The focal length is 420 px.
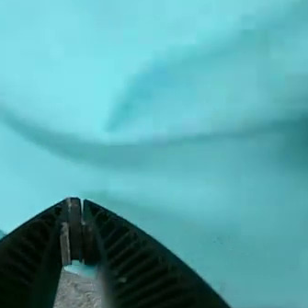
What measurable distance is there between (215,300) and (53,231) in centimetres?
4.7

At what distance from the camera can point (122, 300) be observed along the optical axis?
0.294 ft

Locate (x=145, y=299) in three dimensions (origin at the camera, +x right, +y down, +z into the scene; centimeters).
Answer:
(-0.2, 3.1, 9.0)

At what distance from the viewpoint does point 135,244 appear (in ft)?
0.353

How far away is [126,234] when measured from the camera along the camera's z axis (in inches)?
4.41

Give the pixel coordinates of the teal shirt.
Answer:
(136, 92)

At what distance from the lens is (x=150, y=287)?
0.093m

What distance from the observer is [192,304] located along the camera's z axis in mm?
89

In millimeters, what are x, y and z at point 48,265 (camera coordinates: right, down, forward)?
(-26, 28, 103)

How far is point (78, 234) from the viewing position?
0.120 metres

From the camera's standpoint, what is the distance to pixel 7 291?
0.089 metres

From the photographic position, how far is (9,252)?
0.333ft
